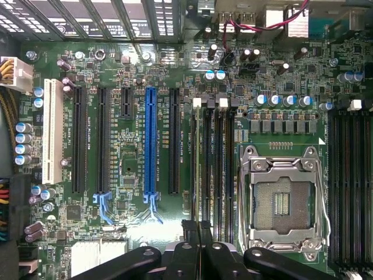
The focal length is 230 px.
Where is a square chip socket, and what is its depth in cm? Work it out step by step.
Pixel: (282, 201)
Endpoints: (283, 251), (285, 157)
Size in the image = √((285 − 283)² + (251 − 157)²) = 94 px
Actual size ≈ 8.4 cm
Depth = focal length × actual size ÷ size in the image = 230 × 8.4 ÷ 94 = 20.6 cm
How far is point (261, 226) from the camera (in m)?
0.202
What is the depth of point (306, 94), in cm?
20.9
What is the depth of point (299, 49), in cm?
20.2
